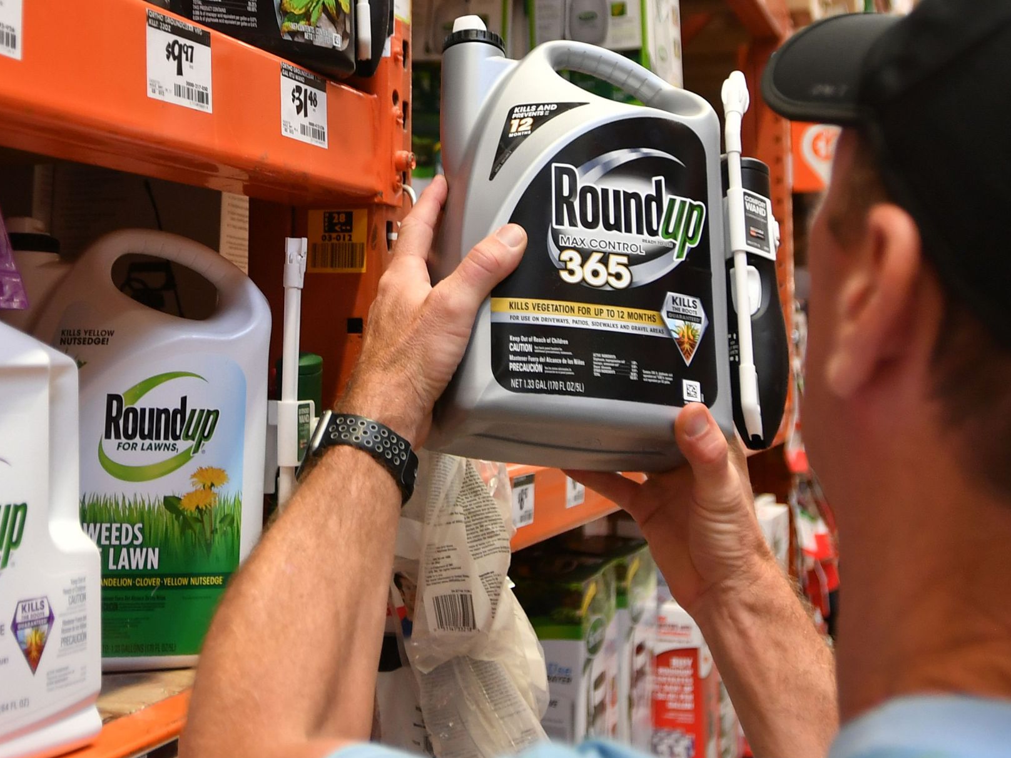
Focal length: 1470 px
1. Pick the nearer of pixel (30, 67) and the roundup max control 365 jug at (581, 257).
pixel (30, 67)
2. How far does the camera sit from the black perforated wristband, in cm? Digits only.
89.7
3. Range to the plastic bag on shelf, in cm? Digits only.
110.1
